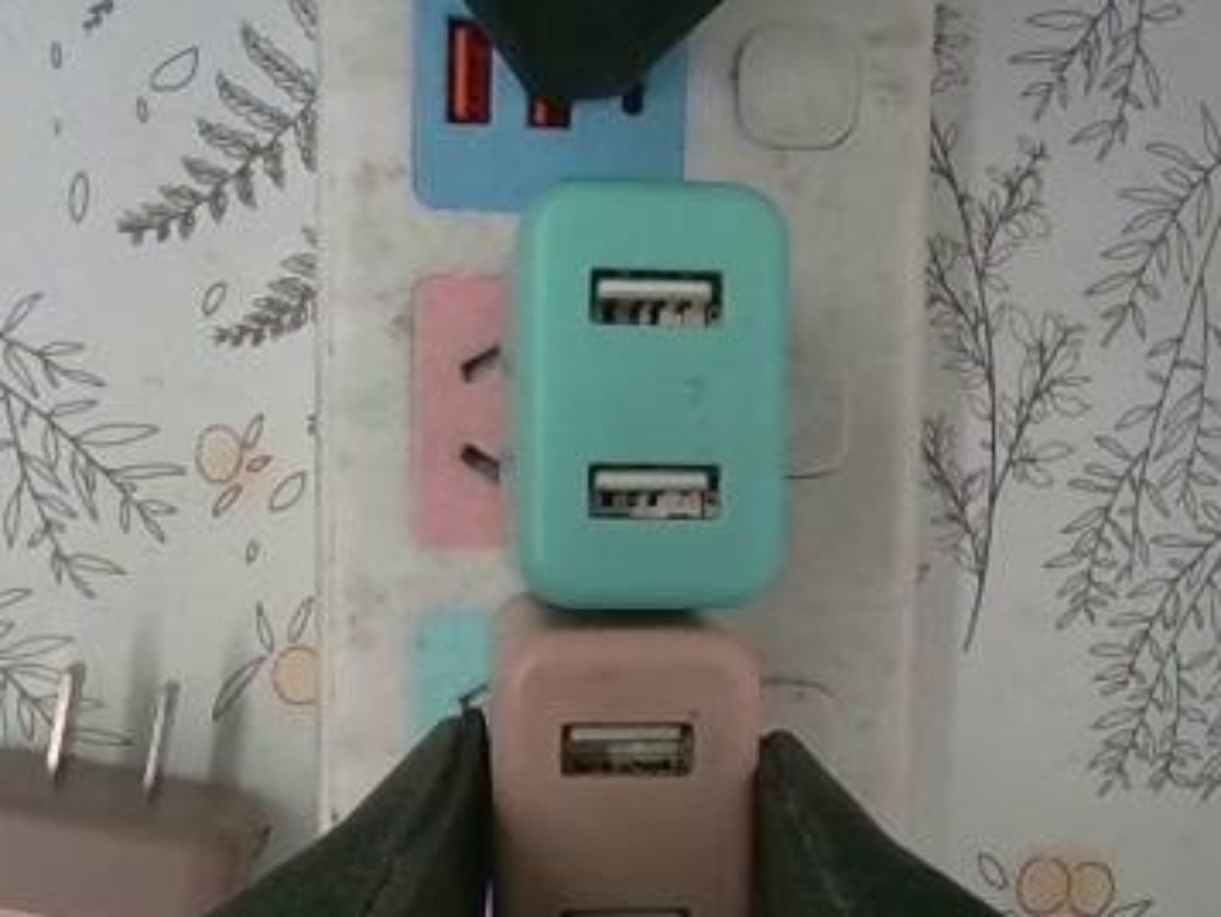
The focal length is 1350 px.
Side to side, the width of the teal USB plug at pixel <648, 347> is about 25 mm.
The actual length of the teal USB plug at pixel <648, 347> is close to 39 mm.
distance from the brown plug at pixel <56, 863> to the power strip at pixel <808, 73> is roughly 138 mm
